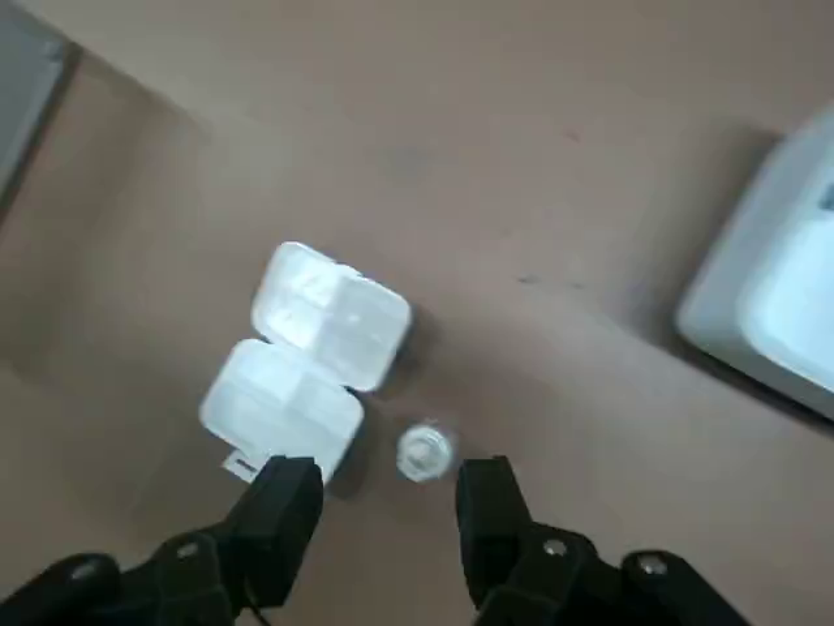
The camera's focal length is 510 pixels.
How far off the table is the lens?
35.5 cm.
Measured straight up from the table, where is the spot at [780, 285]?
11.0 cm.
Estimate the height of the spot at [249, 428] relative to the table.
2.0 cm.
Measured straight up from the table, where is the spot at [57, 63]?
1.6 cm.
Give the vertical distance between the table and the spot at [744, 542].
0.0 cm.
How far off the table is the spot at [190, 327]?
0.0 cm.
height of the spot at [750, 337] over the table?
11.2 cm.
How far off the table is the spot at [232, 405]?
1.9 cm.
